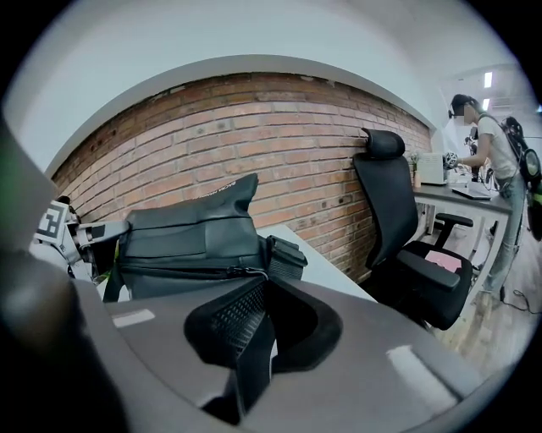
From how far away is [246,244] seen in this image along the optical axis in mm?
119

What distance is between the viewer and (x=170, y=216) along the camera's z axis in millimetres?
155

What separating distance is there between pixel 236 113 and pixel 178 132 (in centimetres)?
24.4

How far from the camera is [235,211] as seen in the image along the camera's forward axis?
129 millimetres

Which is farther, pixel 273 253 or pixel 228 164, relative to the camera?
pixel 228 164

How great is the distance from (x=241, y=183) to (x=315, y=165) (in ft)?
1.574

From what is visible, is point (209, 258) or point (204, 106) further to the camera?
point (204, 106)

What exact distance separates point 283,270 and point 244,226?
59 millimetres

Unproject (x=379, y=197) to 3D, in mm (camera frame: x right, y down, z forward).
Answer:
(506, -77, 481)

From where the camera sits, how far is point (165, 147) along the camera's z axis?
387 millimetres

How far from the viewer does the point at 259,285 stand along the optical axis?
0.311 feet

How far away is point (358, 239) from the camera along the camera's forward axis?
688 mm

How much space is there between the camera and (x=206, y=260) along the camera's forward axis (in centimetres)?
11.9

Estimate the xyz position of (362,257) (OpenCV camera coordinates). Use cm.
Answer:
(63.3, 29.9, 73.7)

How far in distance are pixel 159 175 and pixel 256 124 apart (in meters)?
0.437

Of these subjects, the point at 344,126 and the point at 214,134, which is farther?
the point at 344,126

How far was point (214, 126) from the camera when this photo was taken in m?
0.417

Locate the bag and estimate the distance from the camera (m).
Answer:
[186,232], 0.135 m
